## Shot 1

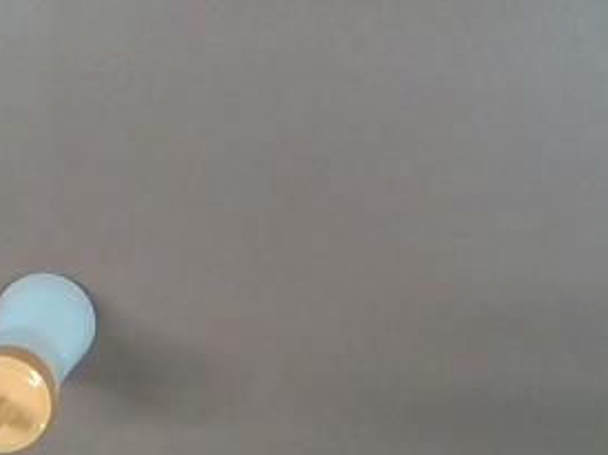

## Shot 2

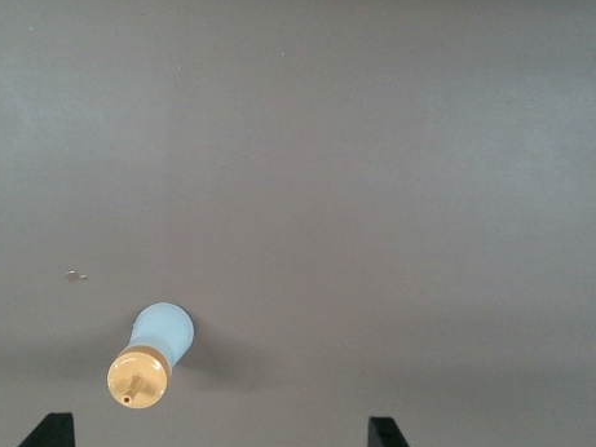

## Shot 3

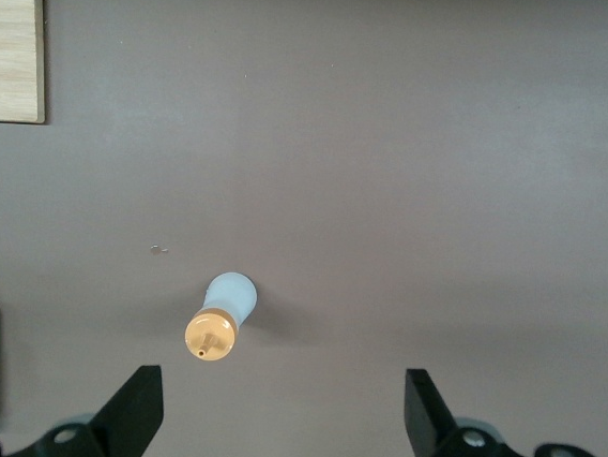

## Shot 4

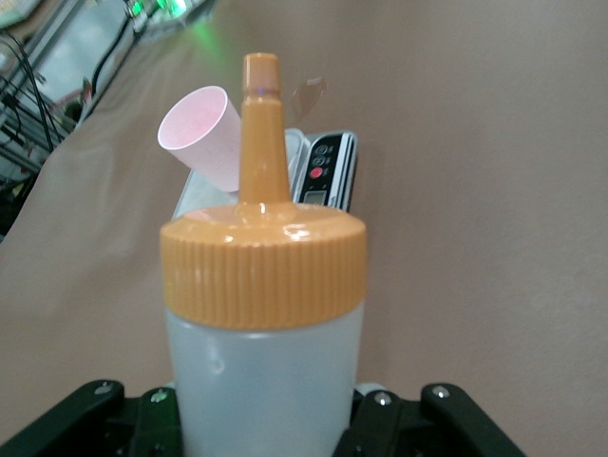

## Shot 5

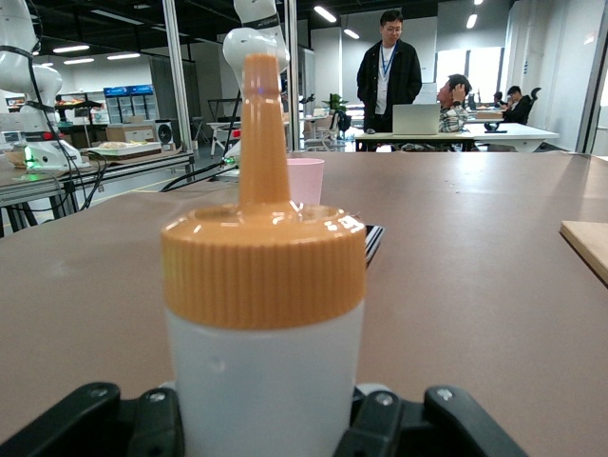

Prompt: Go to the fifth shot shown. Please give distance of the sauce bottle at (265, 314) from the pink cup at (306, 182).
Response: approx. 42.2 centimetres

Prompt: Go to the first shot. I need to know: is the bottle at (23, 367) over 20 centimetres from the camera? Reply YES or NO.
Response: YES

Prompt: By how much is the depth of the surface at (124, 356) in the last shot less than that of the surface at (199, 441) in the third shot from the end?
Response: 32.6 centimetres

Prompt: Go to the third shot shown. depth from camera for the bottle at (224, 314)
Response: approx. 45.1 centimetres

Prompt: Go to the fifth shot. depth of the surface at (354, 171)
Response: approx. 114.9 centimetres

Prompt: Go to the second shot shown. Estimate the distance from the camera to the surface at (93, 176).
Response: approx. 56.9 centimetres

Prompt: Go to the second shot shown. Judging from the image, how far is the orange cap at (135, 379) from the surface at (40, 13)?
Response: approx. 42.5 centimetres

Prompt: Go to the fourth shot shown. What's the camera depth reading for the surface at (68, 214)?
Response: approx. 57.6 centimetres

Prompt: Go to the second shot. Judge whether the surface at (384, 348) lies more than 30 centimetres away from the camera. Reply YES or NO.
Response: YES

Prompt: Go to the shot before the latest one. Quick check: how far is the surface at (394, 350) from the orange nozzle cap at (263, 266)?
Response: approx. 24.7 centimetres

